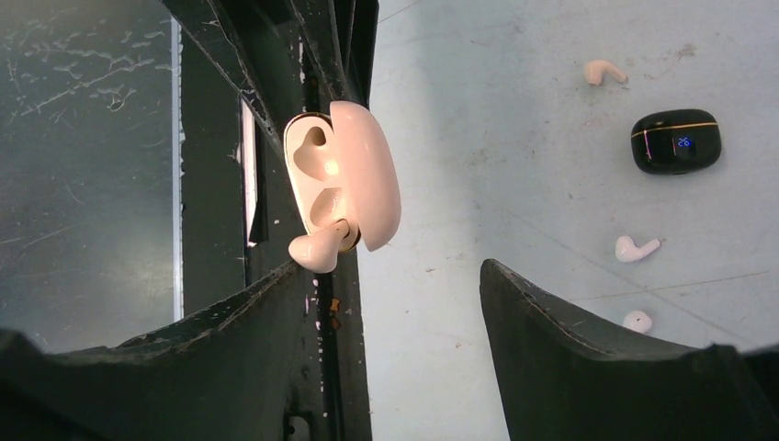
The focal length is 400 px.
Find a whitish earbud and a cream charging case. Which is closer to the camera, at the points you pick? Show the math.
Whitish earbud: pixel (628, 253), depth ≈ 27.1 cm
Cream charging case: pixel (366, 197), depth ≈ 12.6 cm
Compare the depths: 12.6 < 27.1
Closer to the camera: cream charging case
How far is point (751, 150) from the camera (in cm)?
27.7
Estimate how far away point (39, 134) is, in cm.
38.2
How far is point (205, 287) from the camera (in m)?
0.328
